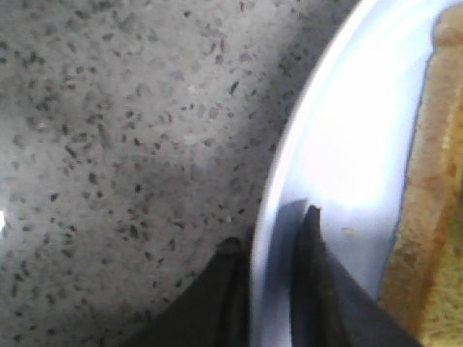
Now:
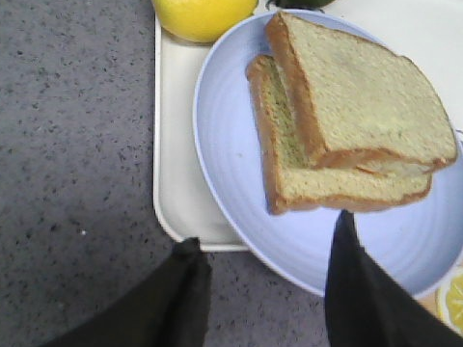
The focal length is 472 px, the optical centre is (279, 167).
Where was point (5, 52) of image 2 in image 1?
out of view
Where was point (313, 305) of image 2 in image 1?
out of view
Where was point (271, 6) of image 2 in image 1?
out of view
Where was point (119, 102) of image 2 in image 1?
out of view
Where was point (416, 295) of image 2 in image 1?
out of view
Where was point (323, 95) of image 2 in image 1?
out of view
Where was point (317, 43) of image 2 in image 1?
out of view
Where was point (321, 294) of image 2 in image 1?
out of view
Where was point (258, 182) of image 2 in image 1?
out of view
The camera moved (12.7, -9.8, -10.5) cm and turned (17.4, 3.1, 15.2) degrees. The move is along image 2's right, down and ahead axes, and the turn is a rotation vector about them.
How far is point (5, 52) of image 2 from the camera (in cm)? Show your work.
In image 1: out of view, so can't triangulate
Depth by eye ~ 29.0 cm
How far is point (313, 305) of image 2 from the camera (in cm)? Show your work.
In image 1: out of view, so can't triangulate
Depth by eye ~ 32.1 cm
